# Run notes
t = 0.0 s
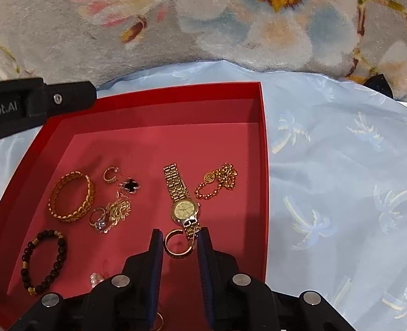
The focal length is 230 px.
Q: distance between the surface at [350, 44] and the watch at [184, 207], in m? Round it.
0.28

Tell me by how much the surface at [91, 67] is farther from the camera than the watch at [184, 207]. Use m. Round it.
0.16

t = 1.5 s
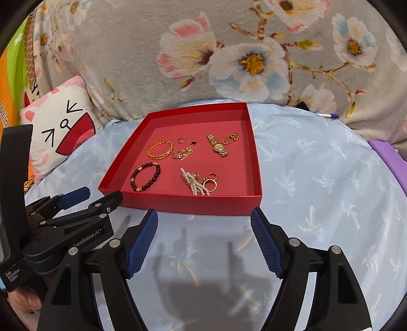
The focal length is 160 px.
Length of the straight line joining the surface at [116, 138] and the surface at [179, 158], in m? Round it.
0.26

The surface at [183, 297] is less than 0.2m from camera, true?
yes

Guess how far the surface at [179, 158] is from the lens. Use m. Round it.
0.30

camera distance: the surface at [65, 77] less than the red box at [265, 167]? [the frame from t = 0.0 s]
no

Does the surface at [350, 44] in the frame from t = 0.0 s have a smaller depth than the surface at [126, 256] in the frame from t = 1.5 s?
no

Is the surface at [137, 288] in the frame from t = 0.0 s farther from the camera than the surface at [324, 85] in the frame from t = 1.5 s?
no

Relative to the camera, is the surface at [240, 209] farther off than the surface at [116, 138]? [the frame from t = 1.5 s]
no

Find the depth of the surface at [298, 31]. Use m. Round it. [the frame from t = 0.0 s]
0.23

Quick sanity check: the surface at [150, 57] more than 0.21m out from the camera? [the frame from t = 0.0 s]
yes

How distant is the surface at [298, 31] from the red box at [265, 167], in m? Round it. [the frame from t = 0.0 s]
0.21

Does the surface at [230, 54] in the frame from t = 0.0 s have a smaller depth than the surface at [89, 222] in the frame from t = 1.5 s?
no

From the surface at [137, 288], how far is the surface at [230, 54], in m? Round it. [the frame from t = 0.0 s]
0.30

